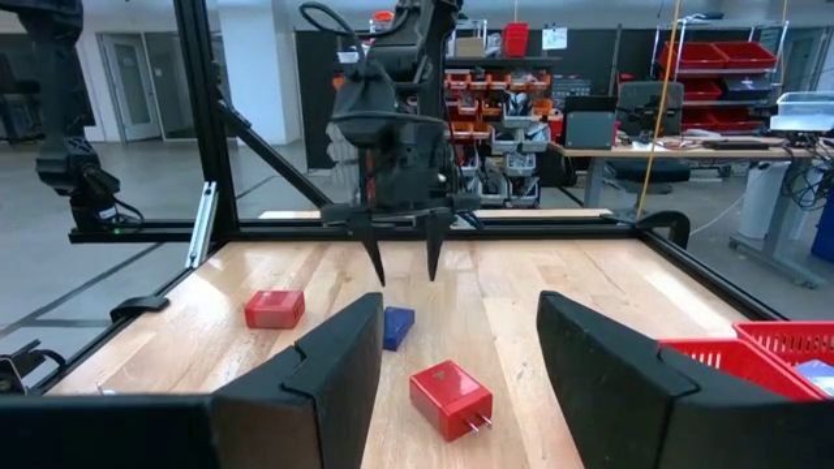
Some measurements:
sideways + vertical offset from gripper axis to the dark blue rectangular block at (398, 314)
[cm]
left 3.5, down 19.3

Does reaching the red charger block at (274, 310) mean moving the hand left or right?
left

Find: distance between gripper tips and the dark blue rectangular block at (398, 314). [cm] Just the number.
37.2

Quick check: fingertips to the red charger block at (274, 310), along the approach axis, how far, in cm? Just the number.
32.0

